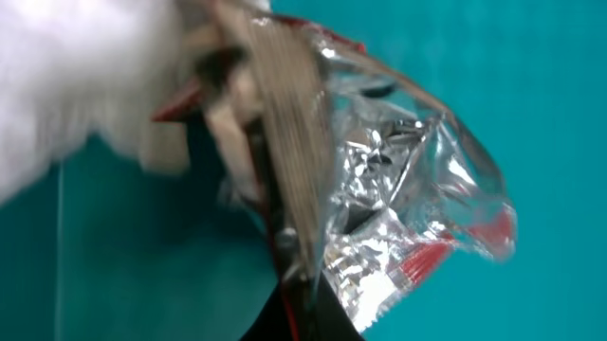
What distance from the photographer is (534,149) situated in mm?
136

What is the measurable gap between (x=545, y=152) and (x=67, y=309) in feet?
0.66

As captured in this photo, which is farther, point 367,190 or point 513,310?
point 513,310

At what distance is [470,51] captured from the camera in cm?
12.6

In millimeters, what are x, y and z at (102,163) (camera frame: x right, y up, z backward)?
(-70, 3, -106)

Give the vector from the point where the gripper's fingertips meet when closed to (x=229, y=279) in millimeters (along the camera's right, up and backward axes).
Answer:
(-27, -7, -19)

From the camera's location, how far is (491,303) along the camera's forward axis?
0.447 feet

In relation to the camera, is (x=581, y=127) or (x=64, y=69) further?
(x=581, y=127)

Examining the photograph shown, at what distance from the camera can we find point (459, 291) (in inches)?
5.22

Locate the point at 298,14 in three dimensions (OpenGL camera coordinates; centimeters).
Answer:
(-0.2, 5.7, -11.2)

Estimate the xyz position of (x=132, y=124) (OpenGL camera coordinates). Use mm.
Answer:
(-60, 16, -106)

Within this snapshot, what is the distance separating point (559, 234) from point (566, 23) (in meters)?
0.10

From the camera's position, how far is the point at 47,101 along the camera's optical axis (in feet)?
0.32

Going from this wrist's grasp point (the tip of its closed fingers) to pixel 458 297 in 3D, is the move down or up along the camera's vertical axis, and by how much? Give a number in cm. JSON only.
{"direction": "down", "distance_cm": 2.1}

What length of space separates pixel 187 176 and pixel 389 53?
0.294 ft

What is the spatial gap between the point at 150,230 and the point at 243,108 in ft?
0.18

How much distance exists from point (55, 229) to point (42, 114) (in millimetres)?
38

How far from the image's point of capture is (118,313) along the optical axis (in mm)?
107

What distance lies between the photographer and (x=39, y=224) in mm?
99

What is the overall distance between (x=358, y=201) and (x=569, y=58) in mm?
119

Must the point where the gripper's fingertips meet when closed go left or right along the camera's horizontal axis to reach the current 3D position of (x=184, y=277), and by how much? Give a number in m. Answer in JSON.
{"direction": "left", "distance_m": 0.042}

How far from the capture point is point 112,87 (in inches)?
4.05

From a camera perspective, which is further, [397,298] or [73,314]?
[397,298]

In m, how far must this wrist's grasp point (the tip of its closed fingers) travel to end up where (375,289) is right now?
0.04

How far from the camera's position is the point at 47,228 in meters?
0.10
